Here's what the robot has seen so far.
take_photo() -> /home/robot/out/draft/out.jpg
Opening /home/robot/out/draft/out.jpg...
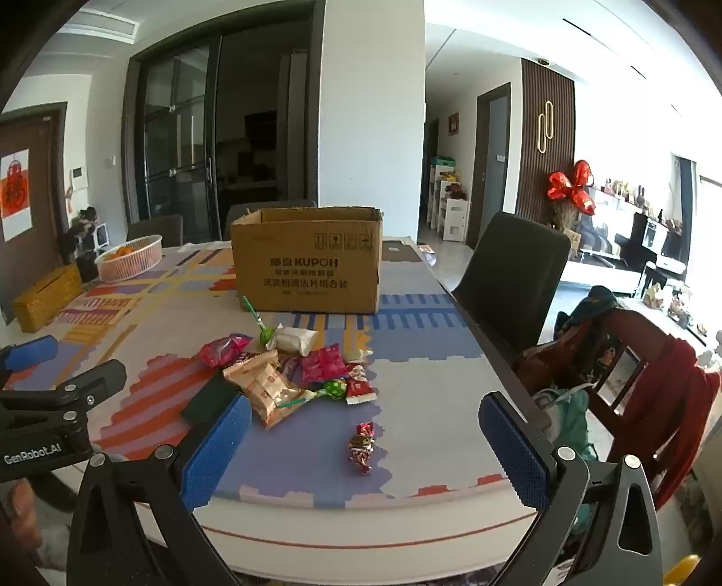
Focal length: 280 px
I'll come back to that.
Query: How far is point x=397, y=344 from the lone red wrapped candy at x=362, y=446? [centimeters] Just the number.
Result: 18.6
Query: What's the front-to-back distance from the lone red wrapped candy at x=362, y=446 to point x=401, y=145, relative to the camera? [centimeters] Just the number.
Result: 117.8
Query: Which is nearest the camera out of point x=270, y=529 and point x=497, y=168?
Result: point x=270, y=529
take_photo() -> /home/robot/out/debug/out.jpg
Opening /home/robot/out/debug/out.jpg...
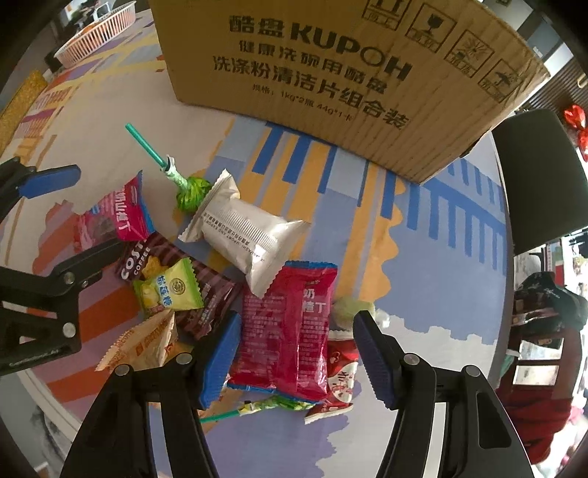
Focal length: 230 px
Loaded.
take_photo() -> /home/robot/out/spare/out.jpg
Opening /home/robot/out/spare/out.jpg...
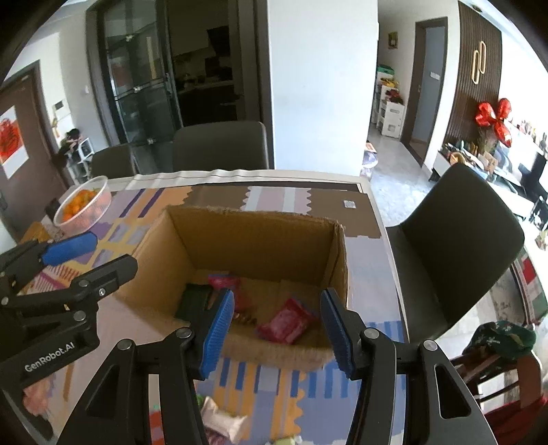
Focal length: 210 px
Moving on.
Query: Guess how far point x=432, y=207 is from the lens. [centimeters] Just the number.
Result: 56.2
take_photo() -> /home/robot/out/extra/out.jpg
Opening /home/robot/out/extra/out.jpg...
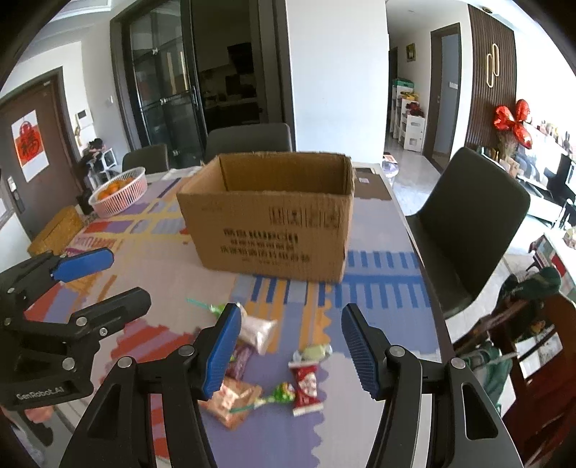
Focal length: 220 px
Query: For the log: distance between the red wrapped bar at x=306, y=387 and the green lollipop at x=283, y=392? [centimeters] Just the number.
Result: 2.6
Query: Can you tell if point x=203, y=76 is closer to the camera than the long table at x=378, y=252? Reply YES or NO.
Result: NO
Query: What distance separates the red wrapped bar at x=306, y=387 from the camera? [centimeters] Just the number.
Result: 20.8
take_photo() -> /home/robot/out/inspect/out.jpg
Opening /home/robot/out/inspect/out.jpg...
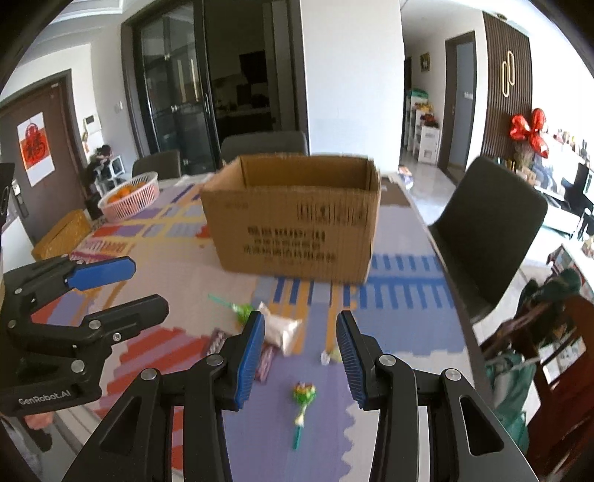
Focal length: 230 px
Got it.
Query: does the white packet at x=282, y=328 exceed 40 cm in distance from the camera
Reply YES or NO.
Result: NO
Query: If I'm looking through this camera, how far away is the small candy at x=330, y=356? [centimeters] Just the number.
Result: 24.7
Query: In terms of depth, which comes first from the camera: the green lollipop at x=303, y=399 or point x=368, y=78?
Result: green lollipop at x=303, y=399
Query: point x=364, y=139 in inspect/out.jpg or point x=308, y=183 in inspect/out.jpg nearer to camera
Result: point x=308, y=183 in inspect/out.jpg
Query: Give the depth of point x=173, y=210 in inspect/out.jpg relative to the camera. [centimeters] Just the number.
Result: 59.2
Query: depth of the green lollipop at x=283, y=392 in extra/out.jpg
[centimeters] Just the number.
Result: 20.2
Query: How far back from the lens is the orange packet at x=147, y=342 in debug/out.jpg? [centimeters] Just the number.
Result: 9.2
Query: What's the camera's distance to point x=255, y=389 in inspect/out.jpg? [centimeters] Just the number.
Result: 22.7
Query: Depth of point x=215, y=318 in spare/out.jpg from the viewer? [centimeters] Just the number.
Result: 9.0
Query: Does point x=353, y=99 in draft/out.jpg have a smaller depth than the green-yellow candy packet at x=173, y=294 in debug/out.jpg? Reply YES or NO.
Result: NO
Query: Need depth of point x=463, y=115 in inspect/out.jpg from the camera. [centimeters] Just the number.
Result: 220.8
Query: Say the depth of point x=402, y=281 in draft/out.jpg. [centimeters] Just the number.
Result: 57.8
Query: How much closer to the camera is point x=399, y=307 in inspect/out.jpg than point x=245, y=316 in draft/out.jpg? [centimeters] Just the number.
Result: 14.1
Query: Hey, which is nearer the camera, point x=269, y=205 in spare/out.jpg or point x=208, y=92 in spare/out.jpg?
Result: point x=269, y=205 in spare/out.jpg
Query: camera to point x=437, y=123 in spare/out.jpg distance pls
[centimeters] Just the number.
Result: 163.9
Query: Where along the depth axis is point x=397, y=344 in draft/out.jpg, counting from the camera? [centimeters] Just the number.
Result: 38.6
